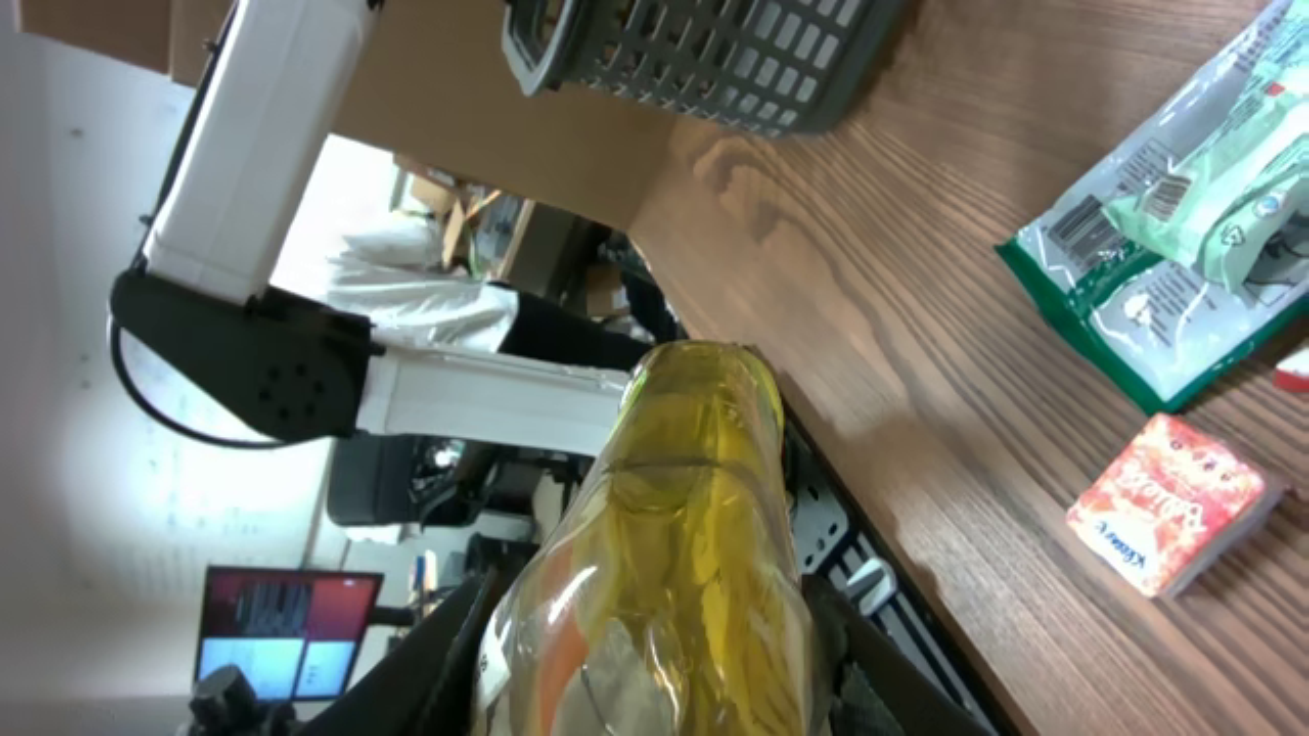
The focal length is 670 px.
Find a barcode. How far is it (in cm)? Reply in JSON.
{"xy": [1085, 234], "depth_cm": 37.3}
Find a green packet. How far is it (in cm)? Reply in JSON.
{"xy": [1148, 317], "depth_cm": 33.8}
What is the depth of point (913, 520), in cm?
46.0
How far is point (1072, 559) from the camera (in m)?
0.363
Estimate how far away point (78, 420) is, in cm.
244.9
